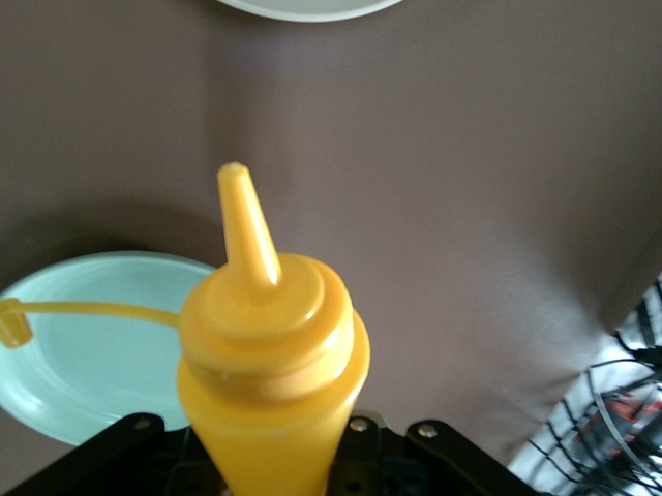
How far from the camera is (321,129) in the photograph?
23.3 centimetres

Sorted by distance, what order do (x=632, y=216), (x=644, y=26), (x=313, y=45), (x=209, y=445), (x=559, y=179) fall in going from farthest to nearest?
(x=632, y=216) → (x=559, y=179) → (x=644, y=26) → (x=313, y=45) → (x=209, y=445)

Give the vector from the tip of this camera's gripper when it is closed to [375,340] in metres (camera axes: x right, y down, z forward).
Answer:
(0.047, 0.018, 0.179)

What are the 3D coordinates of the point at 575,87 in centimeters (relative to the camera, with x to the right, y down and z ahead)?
(15.0, -10.1, 24.6)

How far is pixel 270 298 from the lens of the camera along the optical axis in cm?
11.8

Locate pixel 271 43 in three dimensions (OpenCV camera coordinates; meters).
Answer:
(-0.032, -0.106, 0.204)

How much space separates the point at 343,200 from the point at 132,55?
0.461 ft

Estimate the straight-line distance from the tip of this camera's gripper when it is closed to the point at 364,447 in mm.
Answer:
61

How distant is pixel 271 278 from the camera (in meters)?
0.124

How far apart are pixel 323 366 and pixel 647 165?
0.309 meters

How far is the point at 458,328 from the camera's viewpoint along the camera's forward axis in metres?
0.353

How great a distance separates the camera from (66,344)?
0.277 meters

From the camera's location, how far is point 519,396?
1.422 feet

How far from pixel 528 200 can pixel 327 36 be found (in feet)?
0.598

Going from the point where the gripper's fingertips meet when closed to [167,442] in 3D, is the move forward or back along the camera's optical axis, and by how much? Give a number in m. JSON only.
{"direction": "back", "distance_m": 0.057}

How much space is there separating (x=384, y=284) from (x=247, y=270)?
0.646 ft

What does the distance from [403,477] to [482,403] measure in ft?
1.224

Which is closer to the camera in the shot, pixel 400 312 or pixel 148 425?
pixel 148 425

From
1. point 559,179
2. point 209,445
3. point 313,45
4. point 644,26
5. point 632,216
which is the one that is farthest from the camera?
point 632,216

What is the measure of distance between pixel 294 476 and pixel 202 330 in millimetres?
44

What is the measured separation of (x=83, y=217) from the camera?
0.770 ft

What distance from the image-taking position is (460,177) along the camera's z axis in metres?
0.268

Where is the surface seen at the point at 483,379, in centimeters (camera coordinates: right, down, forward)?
(15.2, 13.2, 40.3)

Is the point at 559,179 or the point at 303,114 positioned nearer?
the point at 303,114

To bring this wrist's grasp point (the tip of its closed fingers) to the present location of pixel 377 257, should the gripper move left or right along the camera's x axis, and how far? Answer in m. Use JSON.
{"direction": "right", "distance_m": 0.043}

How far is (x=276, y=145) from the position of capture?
9.20 inches

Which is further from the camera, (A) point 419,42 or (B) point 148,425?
(A) point 419,42
